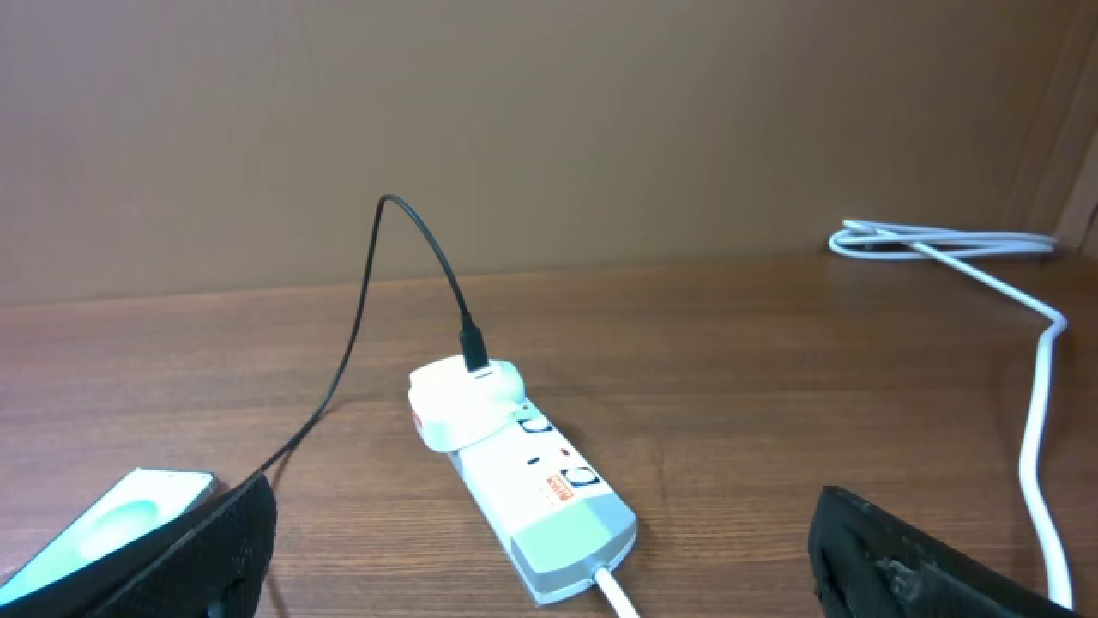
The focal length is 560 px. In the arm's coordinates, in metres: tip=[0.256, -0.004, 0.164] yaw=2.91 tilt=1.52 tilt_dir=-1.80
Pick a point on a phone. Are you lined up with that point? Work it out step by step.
Phone: at (150, 496)
Spot straight below the gripper: below the image
Error right in the image ≈ -0.258 m
Error up in the image ≈ 0.179 m
Image right, in the arm's axes = (cos(yaw), sin(yaw)) = (cos(2.91), sin(2.91)) = (-0.973, 0.230)
Image up, in the arm's axes = (-sin(yaw), cos(yaw)) = (-0.230, -0.973)
Move = error right × image right + error up × image up = -0.258 × (-0.973, 0.230) + 0.179 × (-0.230, -0.973) = (0.210, -0.234) m
Goal = tip + move = (0.256, -0.004) + (0.210, -0.234) = (0.466, -0.238) m
Length of the move = √(0.210² + (-0.234)²) = 0.314 m
Lined up (within 0.02 m)? 0.314 ≥ 0.02, so no
